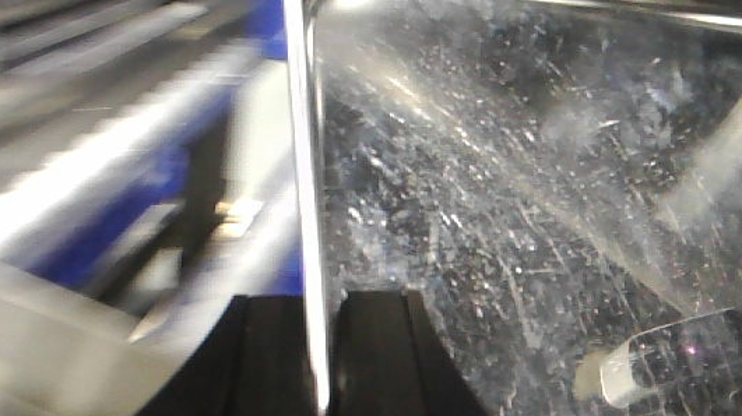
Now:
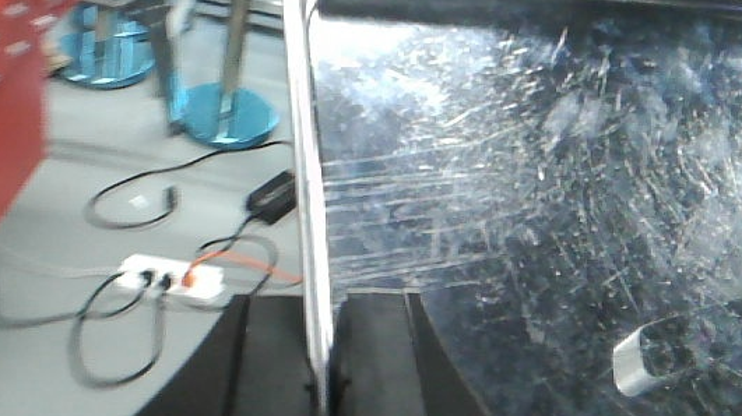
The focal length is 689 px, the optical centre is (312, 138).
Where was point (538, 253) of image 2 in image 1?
[535, 258]
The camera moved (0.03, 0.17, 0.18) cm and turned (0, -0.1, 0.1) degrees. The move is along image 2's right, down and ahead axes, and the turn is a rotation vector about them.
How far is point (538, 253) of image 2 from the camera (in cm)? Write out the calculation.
Match in image 1: (535, 258)
Lens distortion: small
Without the rotation = (535, 258) rotated by (0, 0.1, -0.1) degrees = (537, 258)
Disparity in y = 258 - 253 = 5 px, too small to triangulate
Depth by eye: about 18.9 cm
